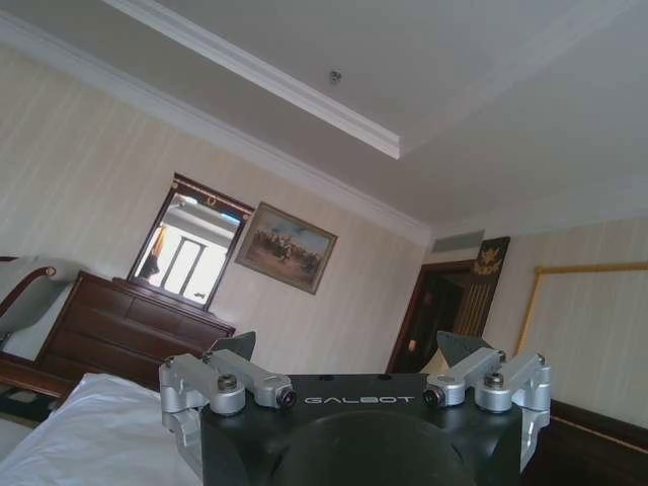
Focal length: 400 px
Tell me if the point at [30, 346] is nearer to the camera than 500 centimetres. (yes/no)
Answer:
Yes
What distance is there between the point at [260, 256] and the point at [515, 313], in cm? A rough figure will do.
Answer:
About 209 centimetres
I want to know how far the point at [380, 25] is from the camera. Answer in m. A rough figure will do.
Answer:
About 2.02 metres
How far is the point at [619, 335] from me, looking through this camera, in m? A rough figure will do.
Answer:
About 1.97 metres
